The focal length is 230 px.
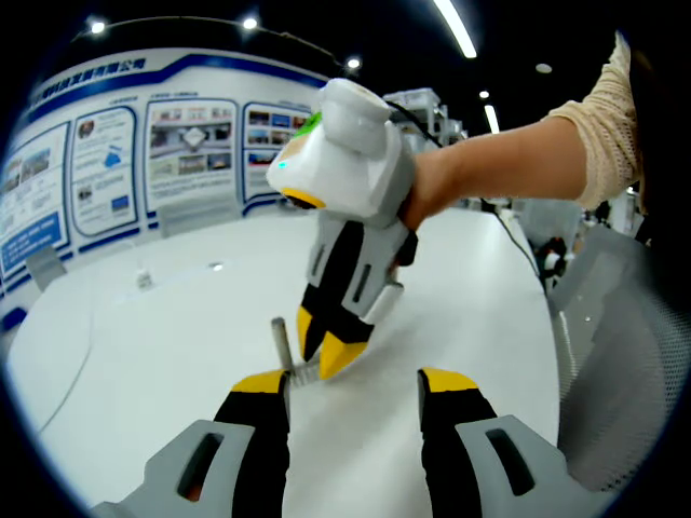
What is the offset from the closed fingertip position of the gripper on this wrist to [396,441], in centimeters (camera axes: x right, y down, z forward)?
(2.9, 6.3, 0.5)

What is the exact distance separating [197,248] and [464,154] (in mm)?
681

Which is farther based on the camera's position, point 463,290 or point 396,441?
point 463,290

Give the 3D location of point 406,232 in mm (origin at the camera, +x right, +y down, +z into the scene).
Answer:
(34, -20, 135)

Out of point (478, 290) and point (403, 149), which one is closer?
point (403, 149)

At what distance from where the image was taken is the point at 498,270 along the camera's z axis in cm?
40.7

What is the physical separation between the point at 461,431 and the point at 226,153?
2.314 metres

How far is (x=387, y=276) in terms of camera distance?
14.0cm

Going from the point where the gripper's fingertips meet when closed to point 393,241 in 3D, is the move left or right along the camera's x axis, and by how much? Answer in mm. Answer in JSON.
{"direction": "right", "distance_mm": 23}

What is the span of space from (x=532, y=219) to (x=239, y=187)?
7.929 feet

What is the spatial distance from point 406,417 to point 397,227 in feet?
0.449

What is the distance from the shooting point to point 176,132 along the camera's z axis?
50.33 inches

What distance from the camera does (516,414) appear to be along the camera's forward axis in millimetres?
119

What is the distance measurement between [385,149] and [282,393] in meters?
0.129

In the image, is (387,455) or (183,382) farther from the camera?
(183,382)

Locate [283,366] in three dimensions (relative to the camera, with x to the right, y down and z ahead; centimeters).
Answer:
(-5.6, 8.6, 17.5)

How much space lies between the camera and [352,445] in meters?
0.120

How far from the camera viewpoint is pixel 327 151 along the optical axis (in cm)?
10.3

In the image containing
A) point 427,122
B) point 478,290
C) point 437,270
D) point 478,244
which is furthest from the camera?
point 427,122

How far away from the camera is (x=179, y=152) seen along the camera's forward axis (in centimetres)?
137.3

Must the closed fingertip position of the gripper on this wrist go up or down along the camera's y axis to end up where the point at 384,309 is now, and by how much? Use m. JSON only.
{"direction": "up", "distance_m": 0.030}

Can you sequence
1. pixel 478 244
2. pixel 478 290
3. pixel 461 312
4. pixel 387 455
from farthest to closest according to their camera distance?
1. pixel 478 244
2. pixel 478 290
3. pixel 461 312
4. pixel 387 455

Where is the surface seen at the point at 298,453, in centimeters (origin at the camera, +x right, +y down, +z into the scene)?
(-3.4, 12.5, 11.1)

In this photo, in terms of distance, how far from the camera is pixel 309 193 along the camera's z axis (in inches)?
4.47

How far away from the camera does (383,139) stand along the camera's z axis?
105 millimetres

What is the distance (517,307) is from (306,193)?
0.334 metres

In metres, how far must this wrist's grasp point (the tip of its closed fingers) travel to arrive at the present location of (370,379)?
0.077
